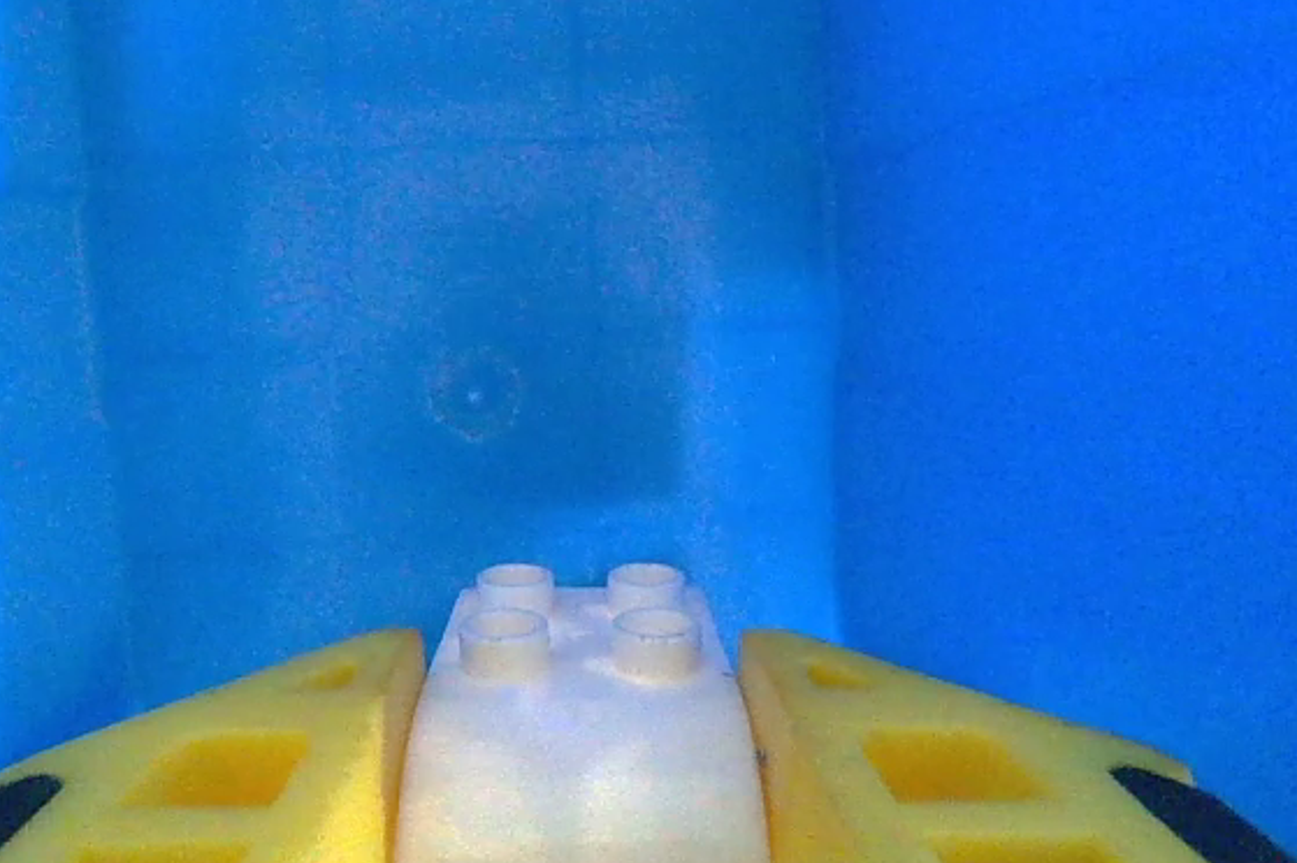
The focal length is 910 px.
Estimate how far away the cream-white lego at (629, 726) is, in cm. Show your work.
Actual size ≈ 2.9 cm
Endpoints: (414, 726), (748, 726)
Size in pixels = 748 - 414 = 334 px
Depth = focal length × actual size / size in pixels = 910 × 2.9 / 334 = 7.9 cm
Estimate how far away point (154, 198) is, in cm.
15.1
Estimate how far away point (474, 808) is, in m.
0.072
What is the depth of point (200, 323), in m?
0.153
